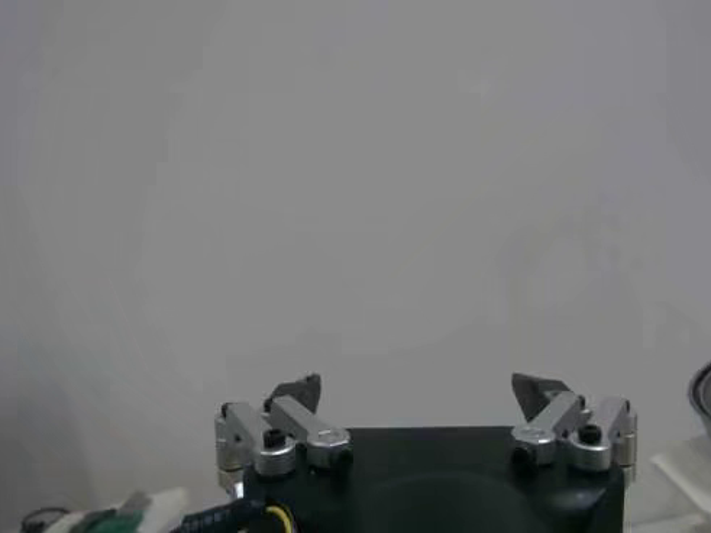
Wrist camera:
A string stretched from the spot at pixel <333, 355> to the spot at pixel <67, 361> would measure 43.0cm.
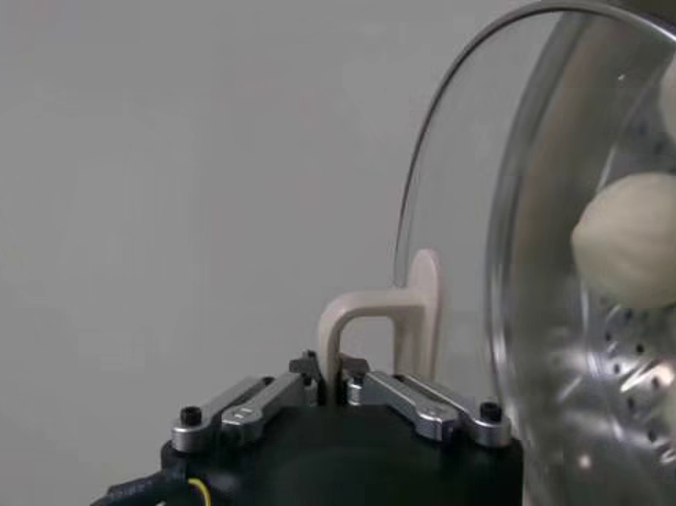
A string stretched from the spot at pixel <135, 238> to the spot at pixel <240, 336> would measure 16.0cm.
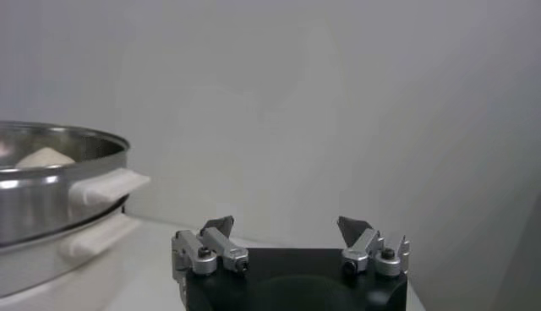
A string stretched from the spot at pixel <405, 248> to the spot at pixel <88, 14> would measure 73.9cm.
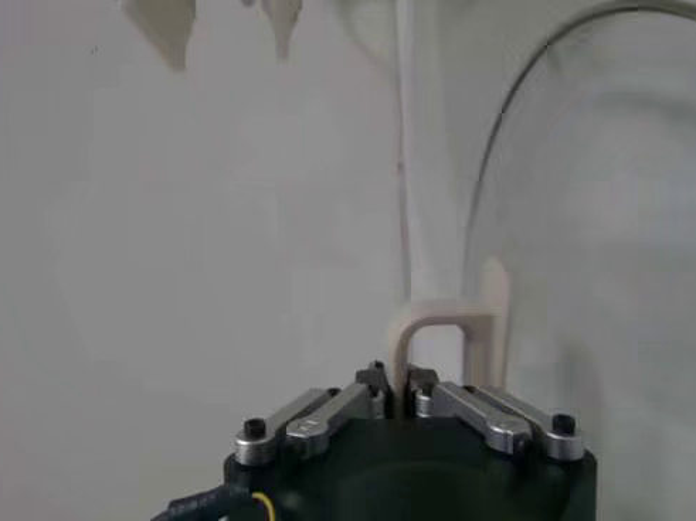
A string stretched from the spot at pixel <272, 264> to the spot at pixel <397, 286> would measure 15.1cm.
